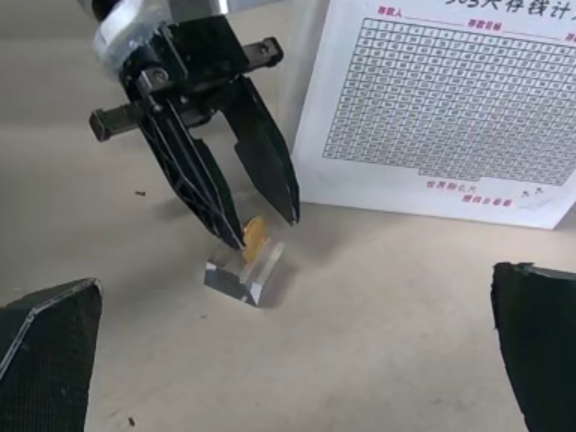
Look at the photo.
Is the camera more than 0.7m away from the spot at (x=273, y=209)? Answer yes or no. No.
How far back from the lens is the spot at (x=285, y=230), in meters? The depth is 0.322m.
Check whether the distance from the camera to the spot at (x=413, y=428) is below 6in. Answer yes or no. No.
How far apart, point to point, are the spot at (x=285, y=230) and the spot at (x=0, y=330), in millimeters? Around 255mm.
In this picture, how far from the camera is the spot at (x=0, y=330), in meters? 0.069m.
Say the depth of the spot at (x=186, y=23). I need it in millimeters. 271mm.
